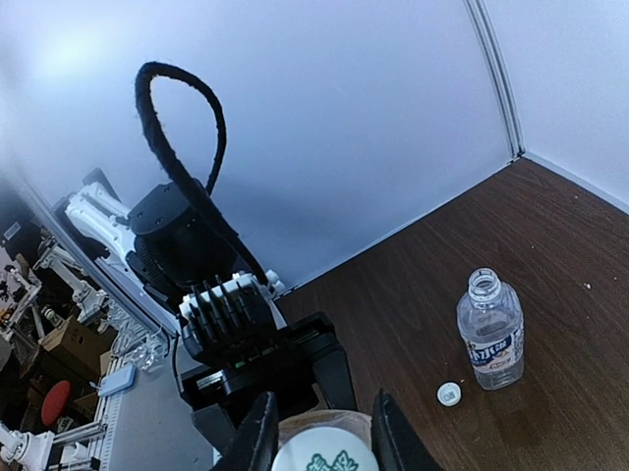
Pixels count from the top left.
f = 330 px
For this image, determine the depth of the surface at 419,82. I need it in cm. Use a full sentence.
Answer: The range from the camera to the surface at 419,82 is 61.2 cm.
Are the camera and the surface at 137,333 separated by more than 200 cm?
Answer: no
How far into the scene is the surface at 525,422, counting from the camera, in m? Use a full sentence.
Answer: Along the camera's viewing axis, the surface at 525,422 is 0.300 m out.
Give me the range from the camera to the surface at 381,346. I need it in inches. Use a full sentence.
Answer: Relative to the camera, the surface at 381,346 sits at a depth of 19.6 in.
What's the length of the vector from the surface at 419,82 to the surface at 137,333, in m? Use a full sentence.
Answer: As the crow flies, the surface at 419,82 to the surface at 137,333 is 0.993 m.
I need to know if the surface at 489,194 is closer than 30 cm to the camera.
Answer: no
